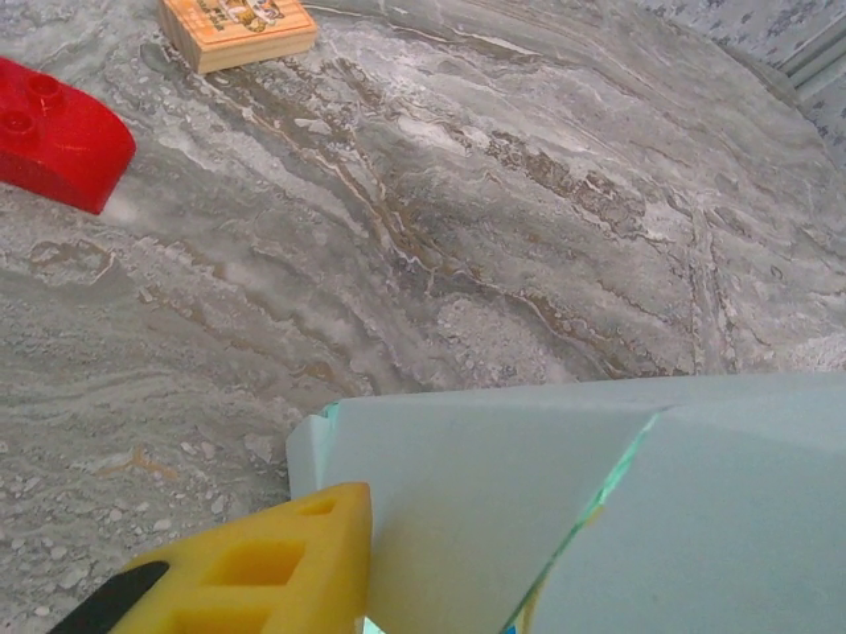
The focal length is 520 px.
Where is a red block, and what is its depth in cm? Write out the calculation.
Pixel: (53, 132)
Endpoints: (33, 191), (74, 87)
Size in the image = sqrt((74 - 33)^2 + (191 - 87)^2) = 112 px
Physical size: about 3.6 cm
Distance from the camera = focal length * physical size / size in the image = 520 * 3.6 / 112 = 16.7 cm
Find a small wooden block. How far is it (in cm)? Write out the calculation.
Pixel: (239, 27)
Endpoints: (169, 36), (315, 36)
Size in the image = 315 - 169 = 146 px
Physical size: about 6.3 cm
Distance from the camera = focal length * physical size / size in the image = 520 * 6.3 / 146 = 22.4 cm
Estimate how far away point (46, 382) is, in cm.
14.9
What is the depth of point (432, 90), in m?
0.282
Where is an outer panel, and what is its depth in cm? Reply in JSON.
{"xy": [529, 490], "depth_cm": 7.0}
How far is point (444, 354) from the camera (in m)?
0.219
